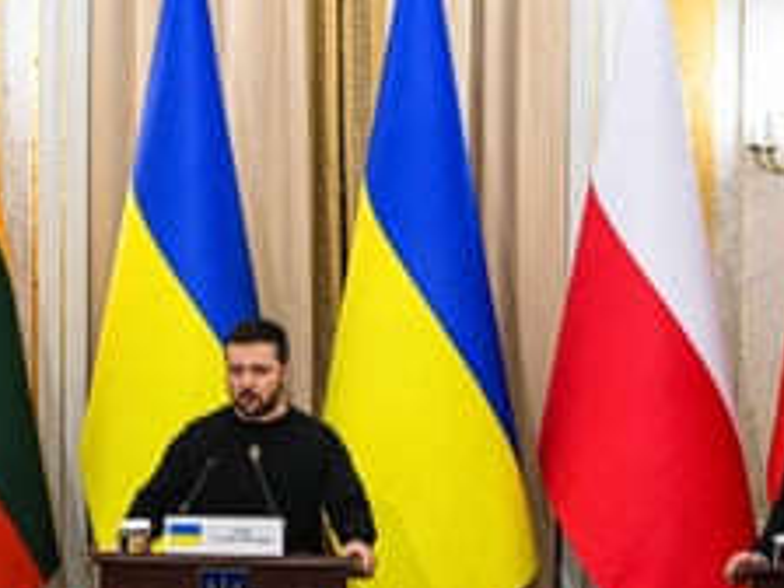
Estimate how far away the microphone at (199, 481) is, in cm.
648.4
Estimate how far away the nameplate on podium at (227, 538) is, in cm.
590.6
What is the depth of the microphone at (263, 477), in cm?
657.8
